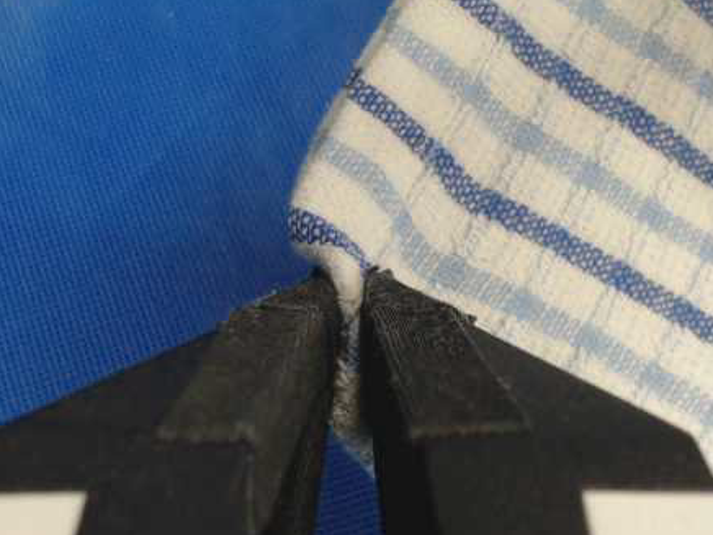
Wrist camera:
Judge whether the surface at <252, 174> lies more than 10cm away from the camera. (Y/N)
Y
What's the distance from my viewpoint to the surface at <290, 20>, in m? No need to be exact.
0.22m
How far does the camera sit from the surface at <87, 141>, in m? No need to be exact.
0.21m
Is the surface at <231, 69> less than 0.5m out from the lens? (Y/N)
Y
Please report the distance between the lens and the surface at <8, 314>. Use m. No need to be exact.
0.19m
